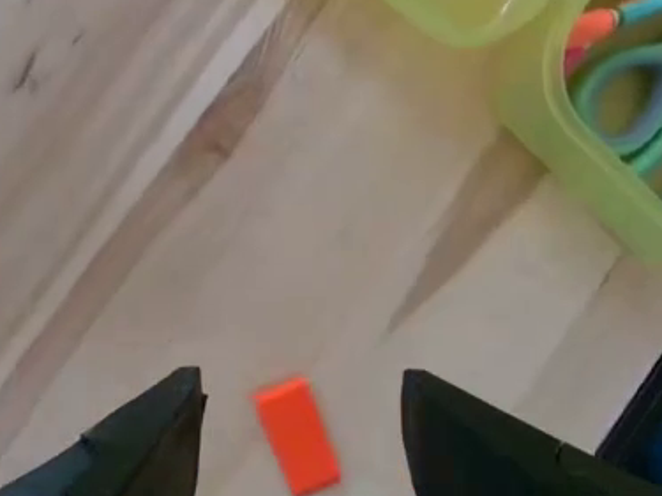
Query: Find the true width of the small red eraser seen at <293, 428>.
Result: Maybe 0.8 in.
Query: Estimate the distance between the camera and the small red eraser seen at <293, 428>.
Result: The camera is 8.3 in from the small red eraser seen at <293, 428>.
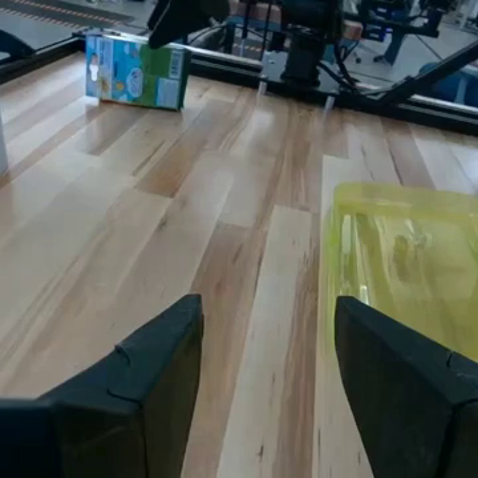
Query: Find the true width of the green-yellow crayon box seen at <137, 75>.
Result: Maybe 2.9 in.
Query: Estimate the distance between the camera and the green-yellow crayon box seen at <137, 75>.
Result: The camera is 20.6 in from the green-yellow crayon box seen at <137, 75>.
